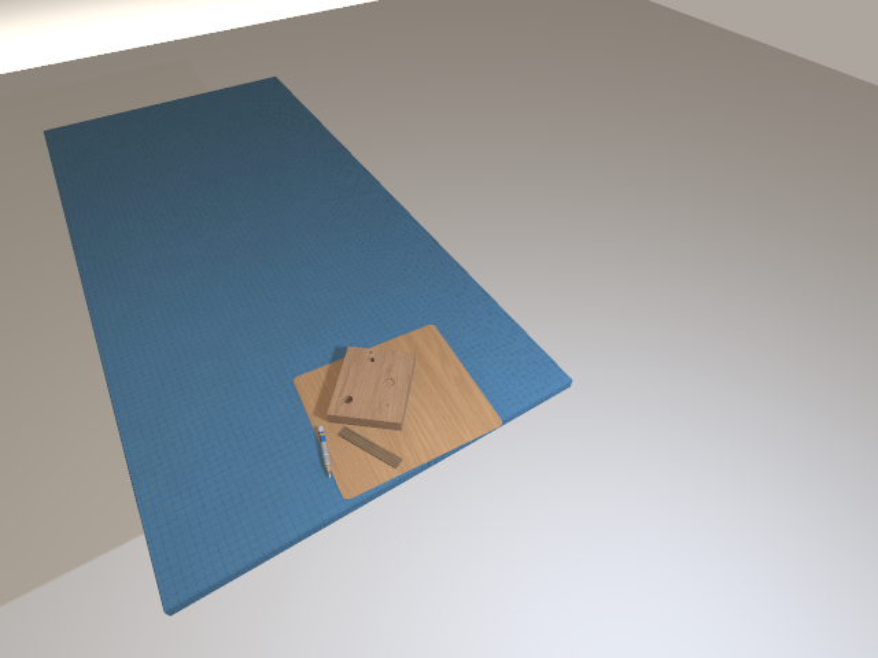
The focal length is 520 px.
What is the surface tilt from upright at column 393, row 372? 88 degrees
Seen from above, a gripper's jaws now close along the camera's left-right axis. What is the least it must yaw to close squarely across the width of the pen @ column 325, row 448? 18 degrees
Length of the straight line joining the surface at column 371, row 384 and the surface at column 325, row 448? 16 centimetres
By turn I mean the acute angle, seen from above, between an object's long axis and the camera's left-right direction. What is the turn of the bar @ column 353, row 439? 31 degrees
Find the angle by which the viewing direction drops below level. 48 degrees
